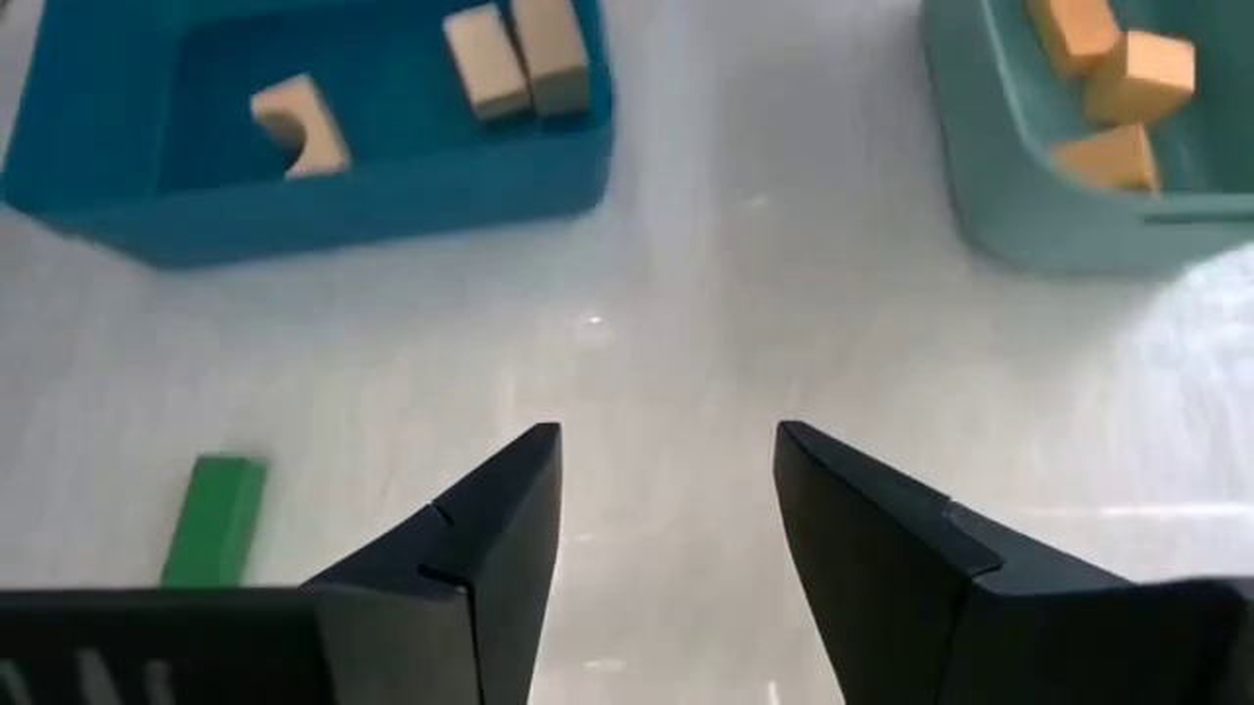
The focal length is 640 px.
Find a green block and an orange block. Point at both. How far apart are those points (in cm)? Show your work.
Green block: at (210, 545), depth ≈ 25.7 cm
Orange block: at (1108, 157), depth ≈ 29.2 cm
Difference in the image plane ≈ 42.6 cm
Depth difference = 29.2 - 25.7 = 3.5 cm
Straight-line distance = √(difference in the image plane² + depth difference²) = √(42.6² + 3.5²) = 42.7 cm
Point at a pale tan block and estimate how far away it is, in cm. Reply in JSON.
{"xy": [294, 116], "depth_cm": 30.4}
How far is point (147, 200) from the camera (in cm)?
24.7
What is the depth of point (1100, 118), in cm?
30.8
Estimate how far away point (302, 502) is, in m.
0.274
